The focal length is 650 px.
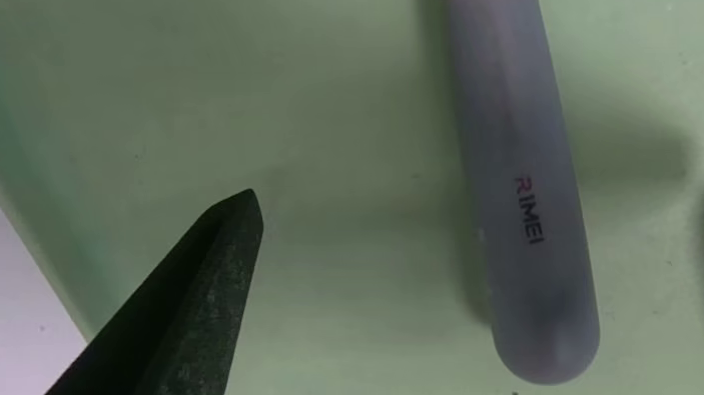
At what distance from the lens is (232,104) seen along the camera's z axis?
14.5 cm

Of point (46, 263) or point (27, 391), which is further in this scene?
point (27, 391)

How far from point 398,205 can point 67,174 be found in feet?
0.243

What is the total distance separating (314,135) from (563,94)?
5.4 cm

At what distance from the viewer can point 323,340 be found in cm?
16.3

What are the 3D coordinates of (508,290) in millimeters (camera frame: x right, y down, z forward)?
(32, 19, 130)

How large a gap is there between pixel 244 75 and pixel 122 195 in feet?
0.136

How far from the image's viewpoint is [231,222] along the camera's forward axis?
11.5 cm

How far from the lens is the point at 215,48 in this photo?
0.142m

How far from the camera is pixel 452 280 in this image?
15.1 cm

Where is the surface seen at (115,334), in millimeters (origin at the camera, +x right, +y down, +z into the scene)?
(-31, 18, 91)

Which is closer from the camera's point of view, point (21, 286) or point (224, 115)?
point (224, 115)

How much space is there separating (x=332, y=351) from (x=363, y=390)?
0.014 metres

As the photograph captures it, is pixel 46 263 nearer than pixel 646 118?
No

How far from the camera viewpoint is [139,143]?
152 millimetres

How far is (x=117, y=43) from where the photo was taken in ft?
0.475

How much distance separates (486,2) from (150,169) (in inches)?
3.28

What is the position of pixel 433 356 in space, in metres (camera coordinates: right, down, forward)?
(0.021, 0.040, 0.160)

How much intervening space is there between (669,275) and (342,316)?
7.9 centimetres

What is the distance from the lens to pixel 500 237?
125 mm

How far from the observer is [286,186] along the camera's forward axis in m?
0.150

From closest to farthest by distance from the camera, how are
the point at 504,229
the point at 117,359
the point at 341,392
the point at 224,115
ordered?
the point at 117,359 → the point at 504,229 → the point at 224,115 → the point at 341,392

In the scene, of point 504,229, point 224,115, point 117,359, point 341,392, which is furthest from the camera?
point 341,392
